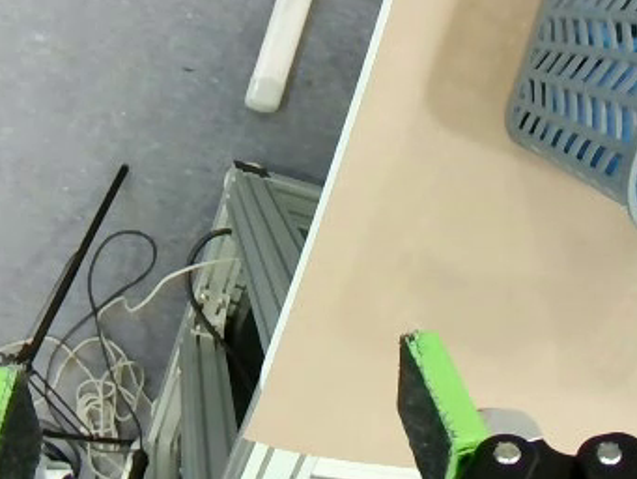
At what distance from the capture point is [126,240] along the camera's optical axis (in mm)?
1226

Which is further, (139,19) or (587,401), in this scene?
(139,19)

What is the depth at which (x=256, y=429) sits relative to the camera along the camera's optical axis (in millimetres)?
394

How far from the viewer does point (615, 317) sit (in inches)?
16.67

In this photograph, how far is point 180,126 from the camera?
1178mm

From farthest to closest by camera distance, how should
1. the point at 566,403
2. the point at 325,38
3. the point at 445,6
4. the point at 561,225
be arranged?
the point at 325,38
the point at 566,403
the point at 561,225
the point at 445,6

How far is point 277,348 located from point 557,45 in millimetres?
219

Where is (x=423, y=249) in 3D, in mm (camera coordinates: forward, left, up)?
(373, -58, -6)

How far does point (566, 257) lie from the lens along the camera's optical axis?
397 mm

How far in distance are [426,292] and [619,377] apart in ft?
0.584

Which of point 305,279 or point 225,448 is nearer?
point 305,279

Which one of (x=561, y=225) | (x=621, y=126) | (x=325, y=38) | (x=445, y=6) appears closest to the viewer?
(x=621, y=126)

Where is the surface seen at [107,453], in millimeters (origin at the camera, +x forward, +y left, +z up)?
(1356, 439, -469)

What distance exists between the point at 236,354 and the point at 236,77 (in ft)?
1.646

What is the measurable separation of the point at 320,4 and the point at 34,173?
0.605 metres

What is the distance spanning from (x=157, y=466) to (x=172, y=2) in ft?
2.682

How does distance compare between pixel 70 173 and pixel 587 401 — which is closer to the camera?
pixel 587 401

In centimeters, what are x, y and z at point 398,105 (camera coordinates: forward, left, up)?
(34.3, -4.2, 6.8)

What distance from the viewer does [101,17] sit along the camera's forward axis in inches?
42.64

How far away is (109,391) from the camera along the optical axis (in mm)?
1325

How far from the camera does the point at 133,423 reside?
4.465 feet

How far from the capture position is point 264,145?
1224 millimetres
